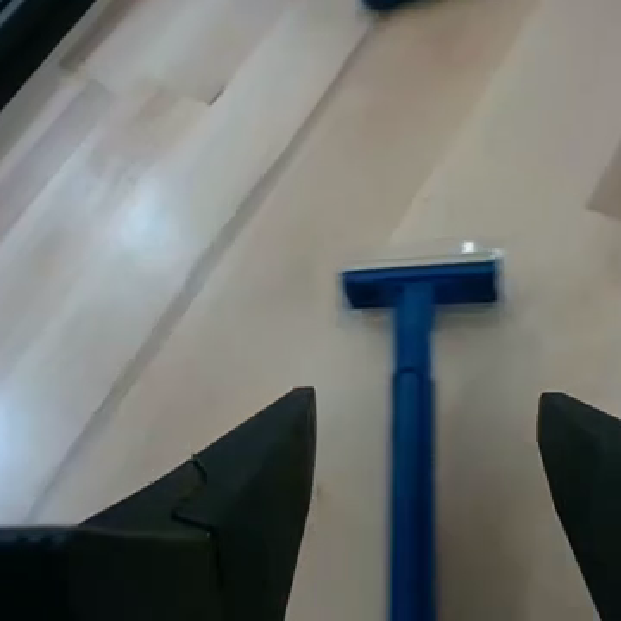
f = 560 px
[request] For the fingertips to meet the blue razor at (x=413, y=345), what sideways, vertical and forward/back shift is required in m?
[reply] left by 0.002 m / up by 0.005 m / forward by 0.023 m
